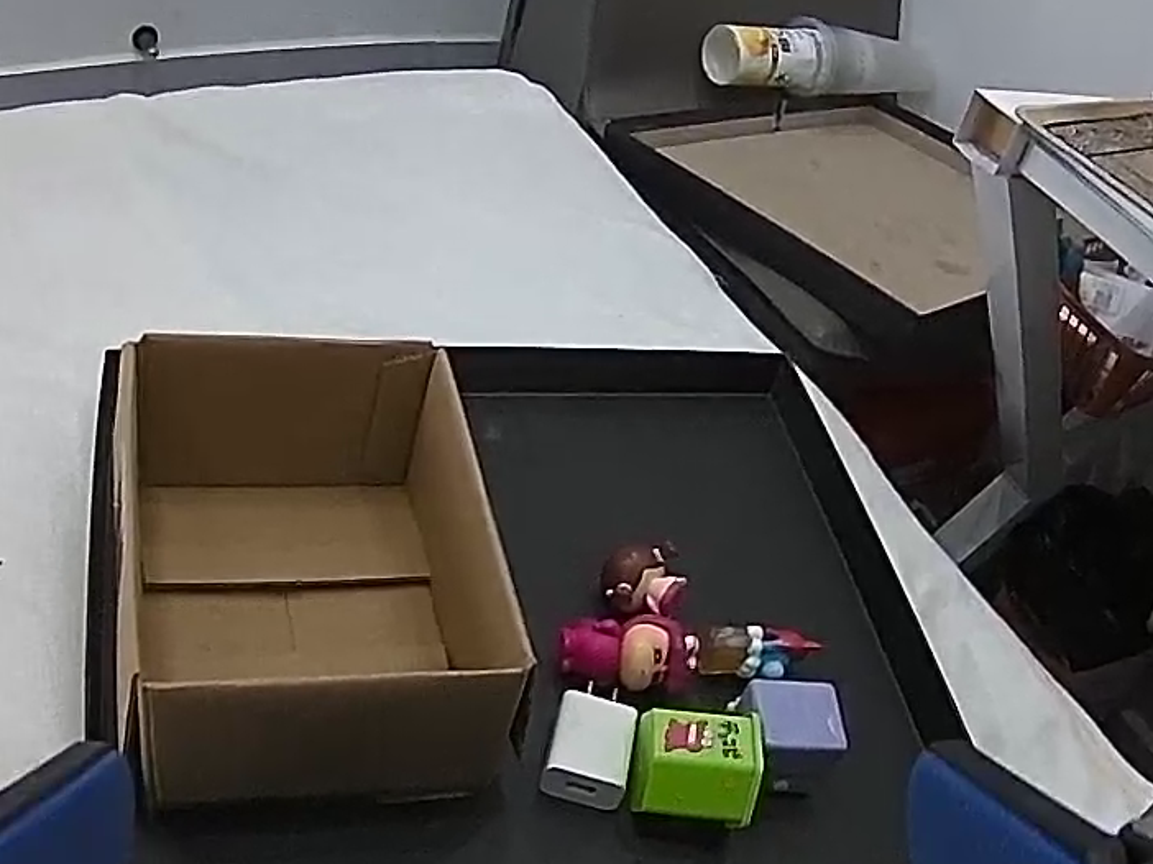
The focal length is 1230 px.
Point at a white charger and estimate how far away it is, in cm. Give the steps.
Position in the image: (582, 749)
Endpoints: (577, 804), (604, 699)
Size in pixels = sqrt((604 - 577)^2 + (804 - 699)^2) = 108 px
Physical size: about 4.9 cm
Depth = focal length * physical size / size in pixels = 1230 * 4.9 / 108 = 55.8 cm
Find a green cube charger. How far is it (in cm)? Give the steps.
Position in the image: (700, 766)
Endpoints: (633, 757), (765, 774)
Size in pixels = sqrt((765 - 633)^2 + (774 - 757)^2) = 133 px
Physical size: about 5.6 cm
Depth = focal length * physical size / size in pixels = 1230 * 5.6 / 133 = 51.8 cm
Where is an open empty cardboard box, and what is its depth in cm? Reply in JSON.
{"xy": [303, 582], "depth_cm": 57.0}
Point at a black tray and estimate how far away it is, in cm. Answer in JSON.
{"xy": [771, 516], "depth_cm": 68.4}
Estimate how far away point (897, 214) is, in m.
1.05
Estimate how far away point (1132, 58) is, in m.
1.02
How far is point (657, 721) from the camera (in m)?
0.52
